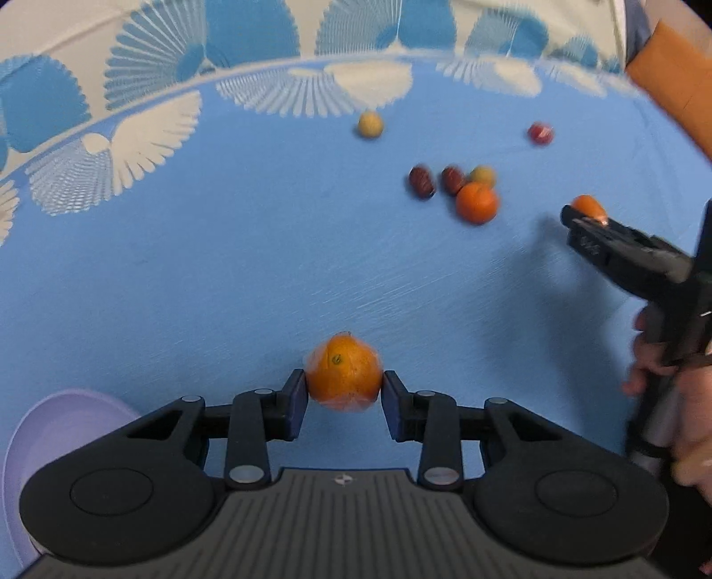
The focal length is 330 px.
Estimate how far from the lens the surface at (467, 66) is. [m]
0.442 m
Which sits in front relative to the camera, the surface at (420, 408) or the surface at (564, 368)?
the surface at (420, 408)
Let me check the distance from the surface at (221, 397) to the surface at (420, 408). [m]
0.149 m
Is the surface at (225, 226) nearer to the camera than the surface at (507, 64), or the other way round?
the surface at (225, 226)
